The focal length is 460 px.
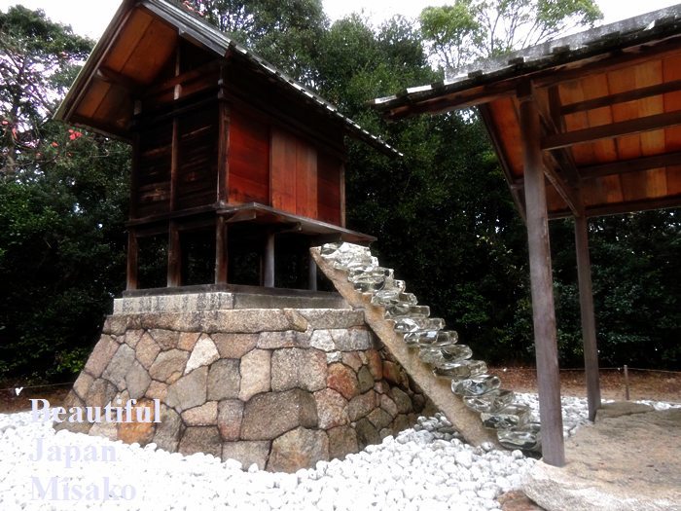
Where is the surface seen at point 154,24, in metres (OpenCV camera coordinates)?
(-2.48, -3.07, 6.11)

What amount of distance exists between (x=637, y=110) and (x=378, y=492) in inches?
159

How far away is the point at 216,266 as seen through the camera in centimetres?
534

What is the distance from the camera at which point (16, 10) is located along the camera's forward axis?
1266 cm

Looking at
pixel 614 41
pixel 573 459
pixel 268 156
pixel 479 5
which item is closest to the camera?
pixel 614 41

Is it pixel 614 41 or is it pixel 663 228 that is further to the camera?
pixel 663 228

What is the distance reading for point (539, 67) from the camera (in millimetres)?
2947

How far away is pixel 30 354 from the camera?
366 inches

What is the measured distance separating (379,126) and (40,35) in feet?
32.7

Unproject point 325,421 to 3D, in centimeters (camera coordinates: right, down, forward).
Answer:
(-14, 151, 418)

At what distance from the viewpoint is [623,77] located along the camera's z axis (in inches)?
146

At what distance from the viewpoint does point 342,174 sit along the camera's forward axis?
7680 millimetres

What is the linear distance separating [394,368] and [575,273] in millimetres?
8241

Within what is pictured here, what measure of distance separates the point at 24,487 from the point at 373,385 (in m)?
3.13

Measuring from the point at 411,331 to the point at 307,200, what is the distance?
9.65ft

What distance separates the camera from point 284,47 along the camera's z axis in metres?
12.2

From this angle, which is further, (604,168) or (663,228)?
(663,228)

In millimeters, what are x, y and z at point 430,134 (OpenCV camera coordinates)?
(2424, -3250, 12375)

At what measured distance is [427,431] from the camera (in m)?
4.78

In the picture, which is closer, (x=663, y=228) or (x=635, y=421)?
(x=635, y=421)

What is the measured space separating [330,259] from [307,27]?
10625mm

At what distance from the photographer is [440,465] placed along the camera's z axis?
3.74 meters

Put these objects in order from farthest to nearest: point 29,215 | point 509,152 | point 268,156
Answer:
1. point 29,215
2. point 268,156
3. point 509,152
